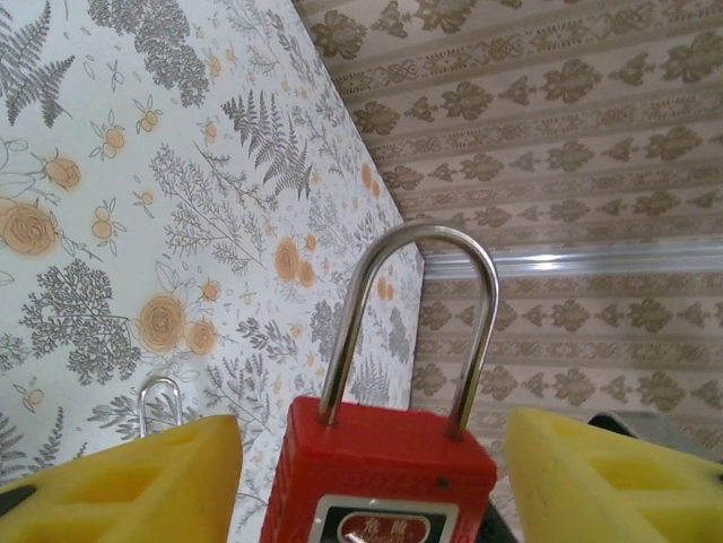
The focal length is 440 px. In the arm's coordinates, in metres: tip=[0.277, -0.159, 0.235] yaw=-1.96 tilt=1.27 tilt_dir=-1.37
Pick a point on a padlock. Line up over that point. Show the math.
Padlock: at (373, 475)
Where the gripper would land: (373, 433)
Gap right in the image ≈ -0.017 m
Gap up in the image ≈ -0.003 m
Image right, in the arm's axes = (cos(yaw), sin(yaw)) = (cos(-1.96), sin(-1.96)) = (-0.379, -0.925)
Image up, in the arm's axes = (-sin(yaw), cos(yaw)) = (0.925, -0.379)
Move = gap right × image right + gap up × image up = -0.017 × (-0.379, -0.925) + (-0.003) × (0.925, -0.379) = (0.004, 0.017) m
Target = tip + move = (0.277, -0.159) + (0.004, 0.017) = (0.281, -0.142) m
Length of the move = √(0.004² + 0.017²) = 0.017 m
Already lined up (within 0.02 m)? 0.017 < 0.02, so yes
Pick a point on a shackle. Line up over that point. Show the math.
Shackle: at (415, 231)
Where the gripper would land: (373, 433)
Gap right in the image ≈ 0.001 m
Gap up in the image ≈ 0.043 m
Image right, in the arm's axes = (cos(yaw), sin(yaw)) = (cos(-1.96), sin(-1.96)) = (-0.379, -0.925)
Image up, in the arm's axes = (-sin(yaw), cos(yaw)) = (0.925, -0.379)
Move = gap right × image right + gap up × image up = 0.001 × (-0.379, -0.925) + 0.043 × (0.925, -0.379) = (0.039, -0.017) m
Target = tip + move = (0.277, -0.159) + (0.039, -0.017) = (0.316, -0.176) m
Length of the move = √(0.039² + (-0.017)²) = 0.043 m
Already lined up (within 0.02 m)? 0.043 ≥ 0.02, so no
